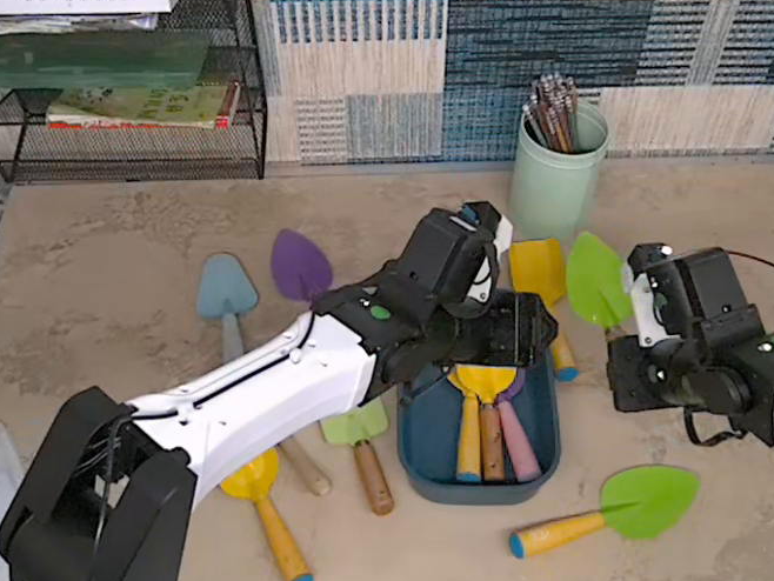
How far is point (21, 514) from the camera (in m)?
0.514
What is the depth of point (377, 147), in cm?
124.8
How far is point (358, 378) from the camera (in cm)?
62.2
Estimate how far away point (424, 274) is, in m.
0.690
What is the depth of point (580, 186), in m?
1.082
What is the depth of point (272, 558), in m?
0.876
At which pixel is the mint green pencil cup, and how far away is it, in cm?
(555, 194), 109.1 cm
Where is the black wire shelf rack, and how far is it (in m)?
(178, 97), 1.038 m
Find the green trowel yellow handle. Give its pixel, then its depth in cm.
(640, 502), 92.8 cm
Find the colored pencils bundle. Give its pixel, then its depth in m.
(552, 106), 1.052 m
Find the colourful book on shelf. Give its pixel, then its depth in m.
(184, 106), 1.026 m
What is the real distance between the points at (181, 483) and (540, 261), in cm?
70.5
